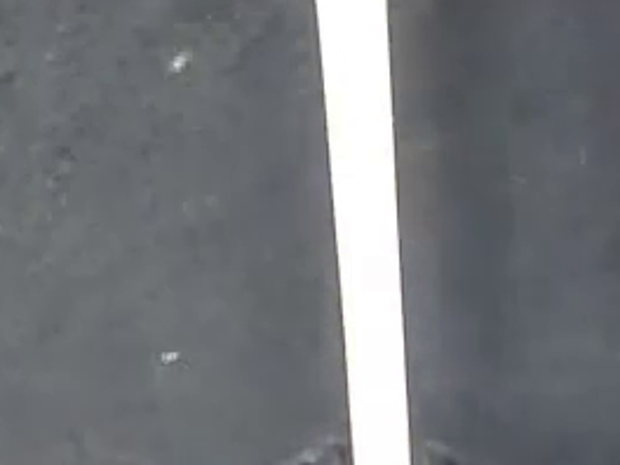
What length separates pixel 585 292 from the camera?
6.13 inches

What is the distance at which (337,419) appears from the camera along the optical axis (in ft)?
0.514

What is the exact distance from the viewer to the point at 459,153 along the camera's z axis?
15.0 cm

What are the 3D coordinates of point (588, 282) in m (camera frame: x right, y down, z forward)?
(0.041, 0.007, 0.155)

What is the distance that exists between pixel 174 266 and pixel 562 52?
0.061 m

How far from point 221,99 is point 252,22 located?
0.035 ft

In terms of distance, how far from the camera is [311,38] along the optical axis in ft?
0.476

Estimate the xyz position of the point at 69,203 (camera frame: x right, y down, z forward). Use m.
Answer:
(-0.031, -0.004, 0.147)

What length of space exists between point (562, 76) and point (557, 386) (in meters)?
0.046

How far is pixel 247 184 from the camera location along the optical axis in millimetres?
149

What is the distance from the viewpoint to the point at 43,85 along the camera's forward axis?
14.4 centimetres

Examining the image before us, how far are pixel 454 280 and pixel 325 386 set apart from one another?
0.024m

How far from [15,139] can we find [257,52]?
1.29 inches

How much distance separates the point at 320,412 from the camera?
0.156 m

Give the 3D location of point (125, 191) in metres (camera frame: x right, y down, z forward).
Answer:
(-0.024, -0.005, 0.148)

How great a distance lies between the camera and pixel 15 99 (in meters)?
0.144

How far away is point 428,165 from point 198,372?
0.044m

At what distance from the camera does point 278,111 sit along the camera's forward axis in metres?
0.147
